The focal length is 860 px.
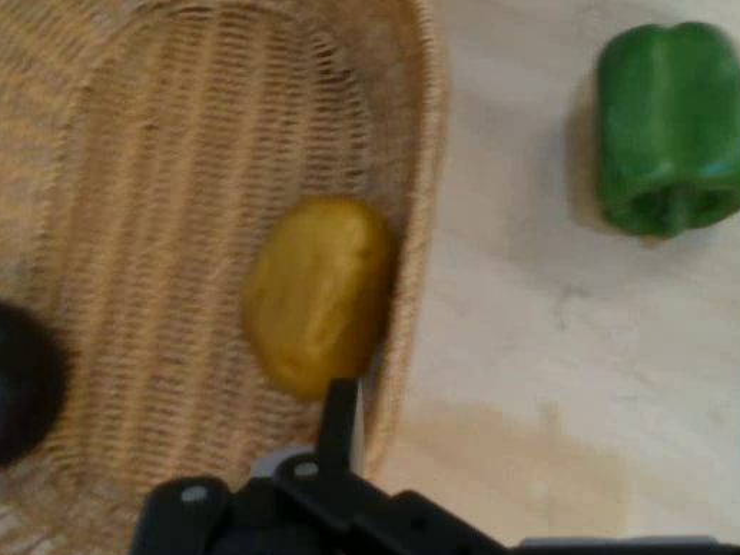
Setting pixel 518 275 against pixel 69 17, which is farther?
pixel 69 17

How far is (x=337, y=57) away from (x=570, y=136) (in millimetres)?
123

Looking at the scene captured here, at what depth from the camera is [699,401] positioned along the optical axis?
380 mm

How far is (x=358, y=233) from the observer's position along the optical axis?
0.360 metres

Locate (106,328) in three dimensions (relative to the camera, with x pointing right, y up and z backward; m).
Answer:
(-0.131, -0.025, -0.436)

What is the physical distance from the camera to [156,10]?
0.457m

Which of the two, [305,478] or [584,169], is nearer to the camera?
[305,478]

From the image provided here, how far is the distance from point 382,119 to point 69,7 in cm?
17.4

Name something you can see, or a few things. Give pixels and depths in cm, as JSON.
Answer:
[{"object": "wooden cutting board", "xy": [531, 381], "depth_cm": 39.7}]

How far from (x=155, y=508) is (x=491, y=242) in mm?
308

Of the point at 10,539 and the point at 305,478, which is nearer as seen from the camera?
the point at 305,478

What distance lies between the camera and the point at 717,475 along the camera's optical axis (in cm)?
37.3

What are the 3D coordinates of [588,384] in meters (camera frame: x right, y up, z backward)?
(0.099, -0.048, -0.391)

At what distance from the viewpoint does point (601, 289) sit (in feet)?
1.305

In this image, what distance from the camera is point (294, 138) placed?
43.3 centimetres

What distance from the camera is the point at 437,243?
1.373 feet

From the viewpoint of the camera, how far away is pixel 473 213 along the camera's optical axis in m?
0.417

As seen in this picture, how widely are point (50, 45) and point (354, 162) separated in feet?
0.567
